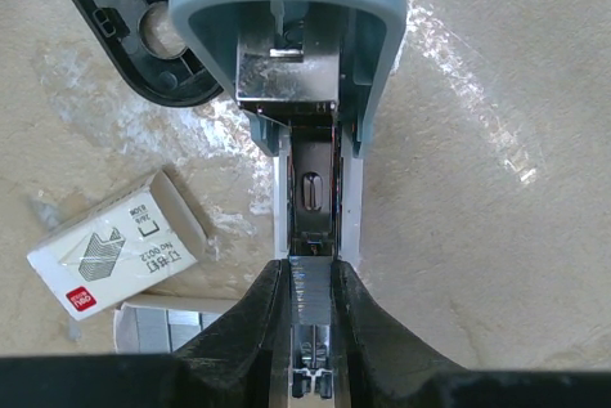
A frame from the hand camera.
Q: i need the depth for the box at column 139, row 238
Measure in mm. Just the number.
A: 169
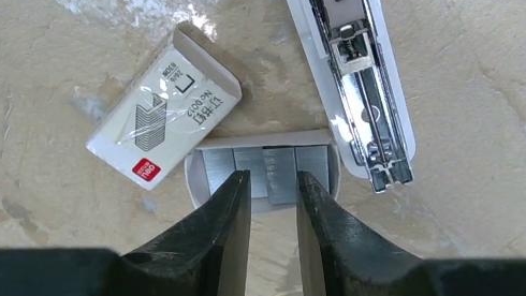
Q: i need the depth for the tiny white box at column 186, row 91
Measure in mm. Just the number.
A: 146
